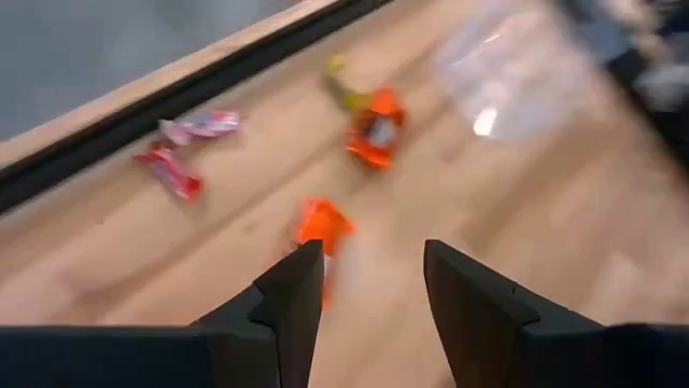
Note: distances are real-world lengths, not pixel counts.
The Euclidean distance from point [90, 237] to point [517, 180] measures 40.4 centimetres.
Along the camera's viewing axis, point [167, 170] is 26.3 centimetres out.
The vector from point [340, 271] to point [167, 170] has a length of 16.0 centimetres.
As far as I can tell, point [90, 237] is 24.6 centimetres from the camera.
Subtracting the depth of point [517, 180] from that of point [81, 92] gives 64.6 centimetres.
